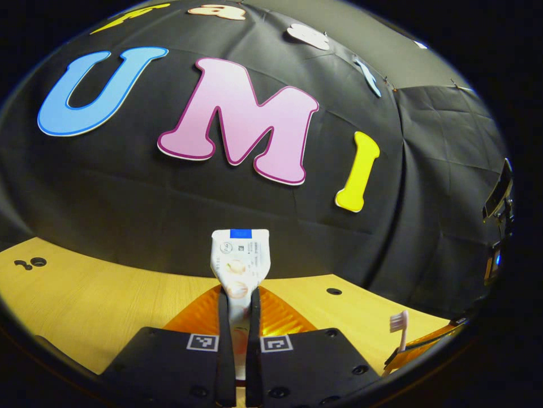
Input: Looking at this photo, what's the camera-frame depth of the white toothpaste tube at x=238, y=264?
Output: 115 millimeters.
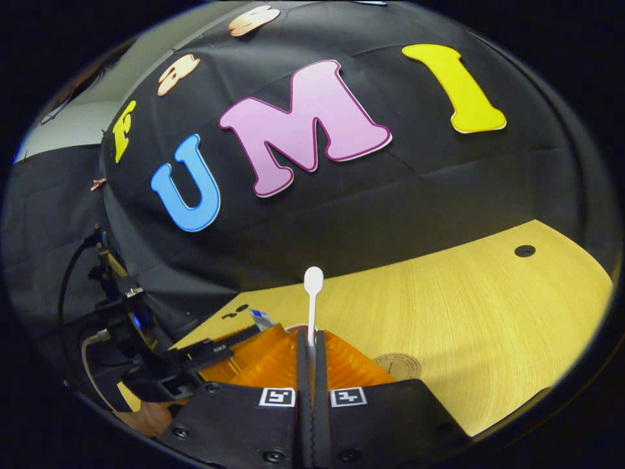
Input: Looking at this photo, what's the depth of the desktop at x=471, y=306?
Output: 239 millimeters.
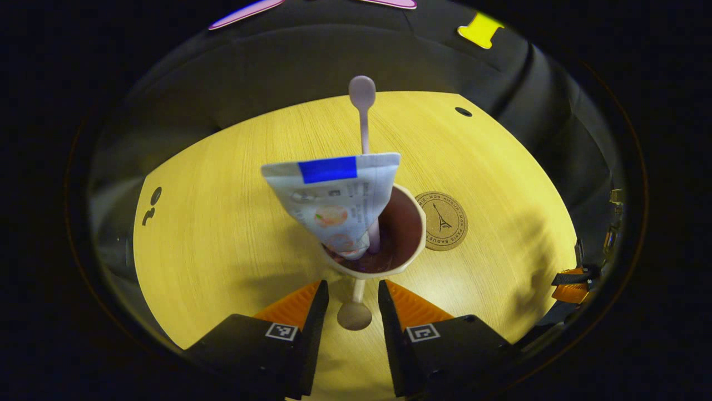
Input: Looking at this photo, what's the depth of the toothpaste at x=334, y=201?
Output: 67 millimeters.
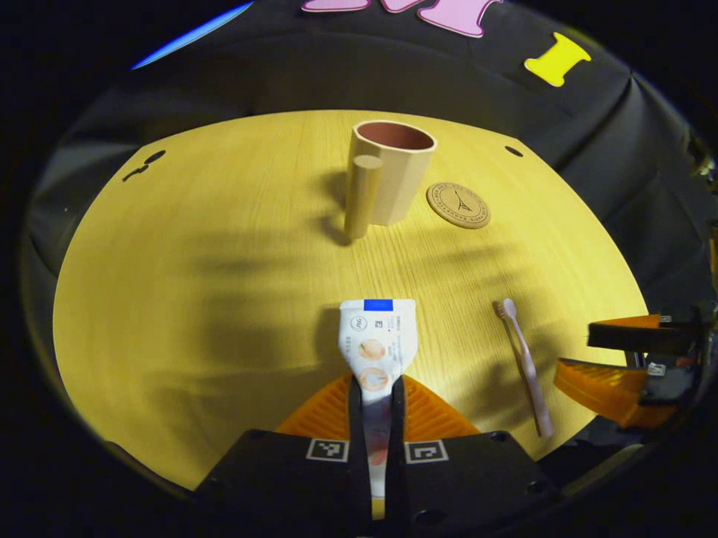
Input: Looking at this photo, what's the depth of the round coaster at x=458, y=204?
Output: 286 millimeters.
